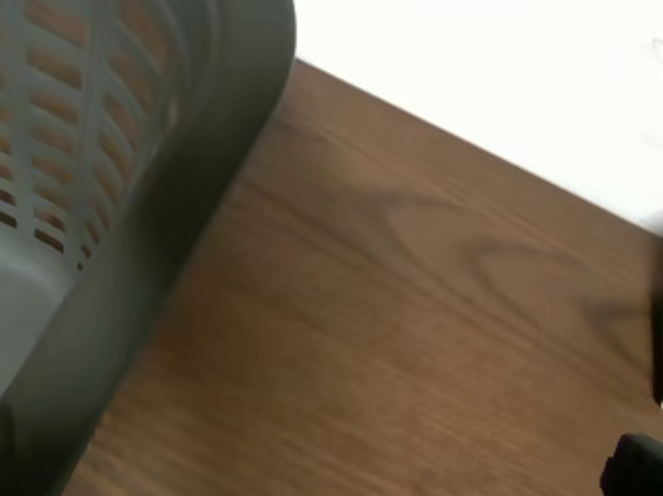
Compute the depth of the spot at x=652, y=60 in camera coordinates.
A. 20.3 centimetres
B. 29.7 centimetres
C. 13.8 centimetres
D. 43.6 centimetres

D. 43.6 centimetres

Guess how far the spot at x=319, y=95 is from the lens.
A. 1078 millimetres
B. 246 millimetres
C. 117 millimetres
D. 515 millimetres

D. 515 millimetres

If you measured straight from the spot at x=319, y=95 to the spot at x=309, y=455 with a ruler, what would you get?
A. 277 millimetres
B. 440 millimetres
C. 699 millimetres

A. 277 millimetres

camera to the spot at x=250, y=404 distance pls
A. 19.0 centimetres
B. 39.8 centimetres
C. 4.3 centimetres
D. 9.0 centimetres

B. 39.8 centimetres

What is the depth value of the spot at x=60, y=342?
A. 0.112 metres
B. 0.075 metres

A. 0.112 metres

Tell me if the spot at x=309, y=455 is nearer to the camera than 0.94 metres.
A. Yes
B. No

A. Yes

